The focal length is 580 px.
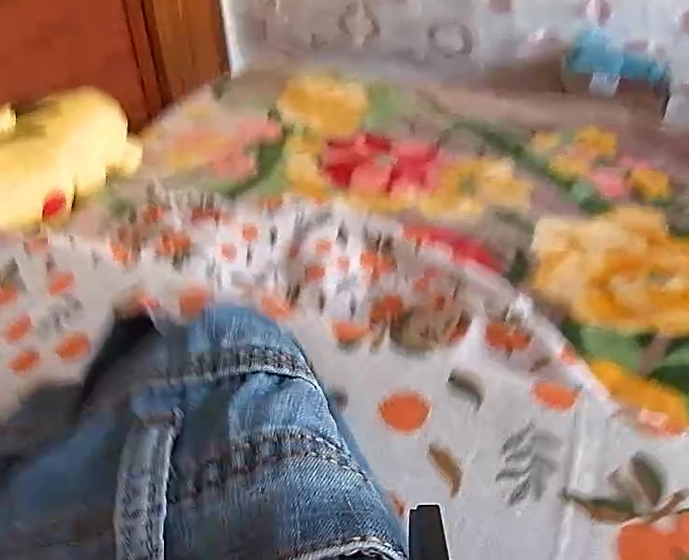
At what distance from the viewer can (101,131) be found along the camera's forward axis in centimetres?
76.8

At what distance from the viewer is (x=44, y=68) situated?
859 mm

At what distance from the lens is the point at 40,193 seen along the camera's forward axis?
678mm

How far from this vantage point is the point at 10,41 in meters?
0.783

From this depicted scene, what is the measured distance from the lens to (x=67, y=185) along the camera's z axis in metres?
0.704

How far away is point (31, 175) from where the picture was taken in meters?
0.678

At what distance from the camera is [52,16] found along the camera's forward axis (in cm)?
84.0

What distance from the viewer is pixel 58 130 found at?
2.405 ft
